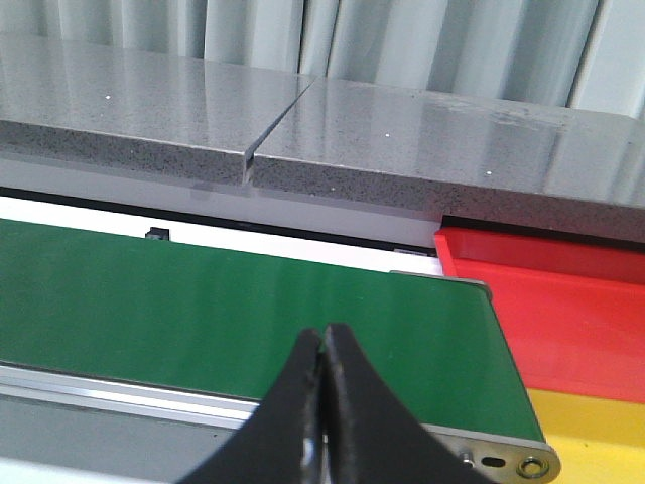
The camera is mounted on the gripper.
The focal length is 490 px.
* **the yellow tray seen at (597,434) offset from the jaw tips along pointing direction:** 7 inches
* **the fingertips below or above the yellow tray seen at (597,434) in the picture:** above
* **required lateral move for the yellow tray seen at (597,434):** right
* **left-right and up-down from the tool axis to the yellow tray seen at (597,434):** right 7 inches and down 7 inches
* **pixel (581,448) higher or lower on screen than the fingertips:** lower
